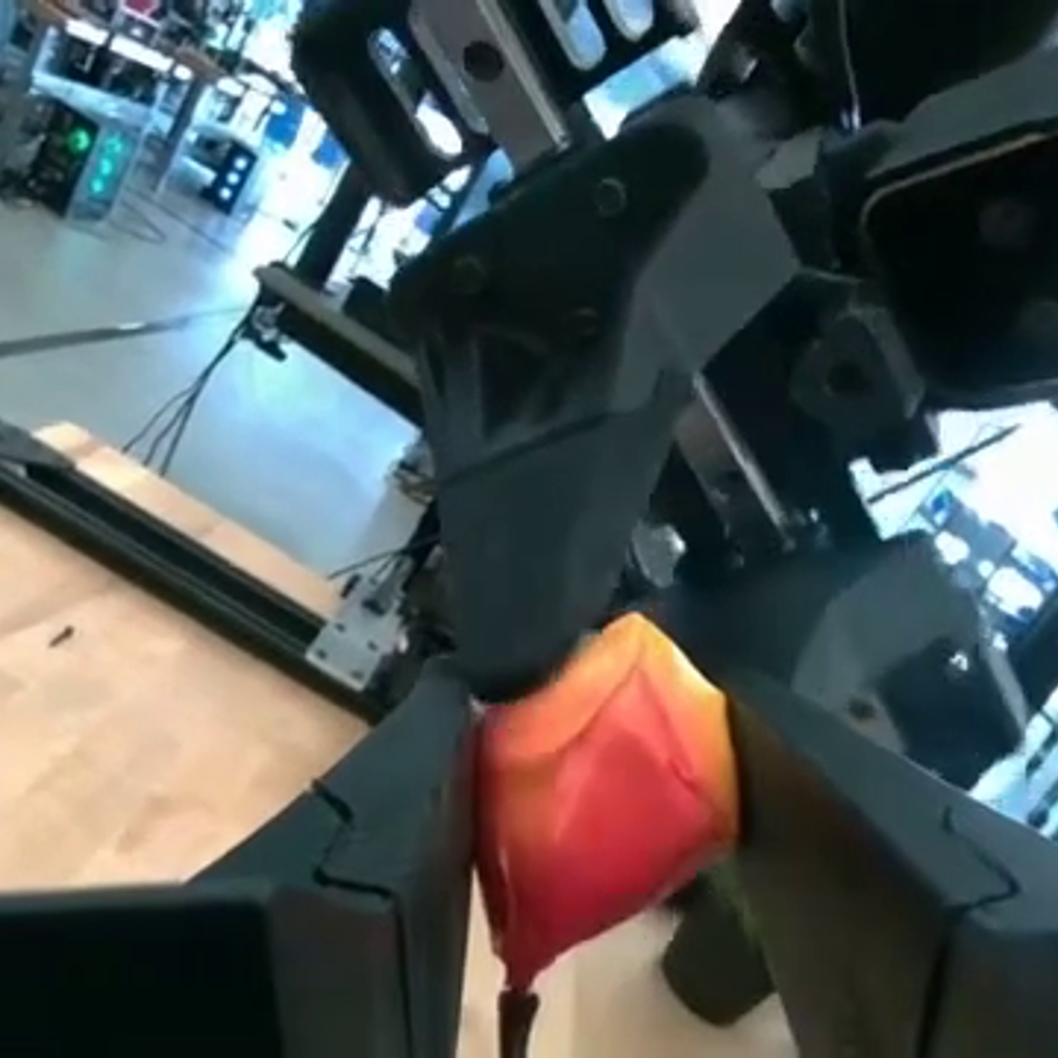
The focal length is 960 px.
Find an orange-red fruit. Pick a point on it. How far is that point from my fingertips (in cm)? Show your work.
Where the fingertips would meet: at (604, 705), depth: about 11.0 cm
Orange-red fruit: at (598, 771), depth: about 9.4 cm
Ahead = object depth - fingertip depth = 9.4 - 11.0 = -1.6 cm
Right of the fingertips: about -0.2 cm
Down from the fingertips: about 0.4 cm
Straight-line distance = sqrt(ahead^2 + right^2 + down^2) = sqrt((-1.6)^2 + (-0.2)^2 + 0.4^2) = 1.7 cm
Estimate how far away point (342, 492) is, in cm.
347.8
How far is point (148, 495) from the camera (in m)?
0.80
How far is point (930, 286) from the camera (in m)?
0.16
